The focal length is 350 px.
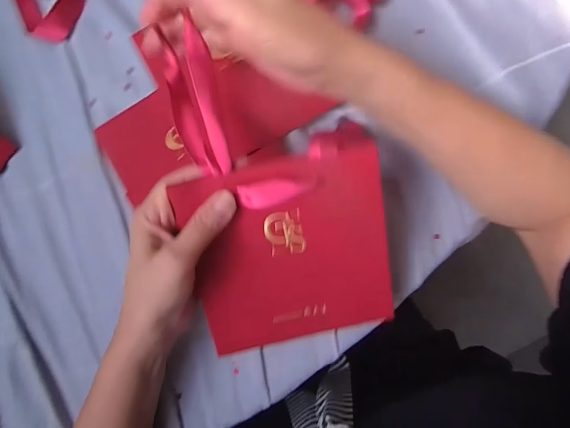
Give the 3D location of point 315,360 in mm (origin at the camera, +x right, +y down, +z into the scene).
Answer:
(25, 123, 294)

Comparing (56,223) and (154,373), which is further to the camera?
(56,223)

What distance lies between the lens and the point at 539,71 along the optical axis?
0.30 meters

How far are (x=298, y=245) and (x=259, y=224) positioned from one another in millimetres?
32

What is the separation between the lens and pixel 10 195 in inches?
12.69

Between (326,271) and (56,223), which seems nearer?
(326,271)

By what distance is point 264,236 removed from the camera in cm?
24.8

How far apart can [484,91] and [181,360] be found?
1.141 feet

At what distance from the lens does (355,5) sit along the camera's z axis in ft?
0.98

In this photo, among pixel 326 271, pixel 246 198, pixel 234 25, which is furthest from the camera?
pixel 326 271

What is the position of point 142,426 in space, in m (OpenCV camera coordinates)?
(-0.105, 0.158, 0.259)

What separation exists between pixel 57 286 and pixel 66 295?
0.01 meters

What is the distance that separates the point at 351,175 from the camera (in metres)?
0.23

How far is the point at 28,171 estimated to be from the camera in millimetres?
324

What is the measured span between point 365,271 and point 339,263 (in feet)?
0.07

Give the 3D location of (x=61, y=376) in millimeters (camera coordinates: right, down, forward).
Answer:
(-192, 139, 300)

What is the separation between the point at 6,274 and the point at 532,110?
481mm

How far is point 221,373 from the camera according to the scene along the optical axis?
29.6 cm

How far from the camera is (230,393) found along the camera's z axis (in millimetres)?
296

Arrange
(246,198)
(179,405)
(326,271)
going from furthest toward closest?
(179,405) → (326,271) → (246,198)

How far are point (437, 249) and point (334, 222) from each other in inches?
4.44

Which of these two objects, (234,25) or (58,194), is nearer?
(234,25)

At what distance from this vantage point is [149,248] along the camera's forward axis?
0.22 meters
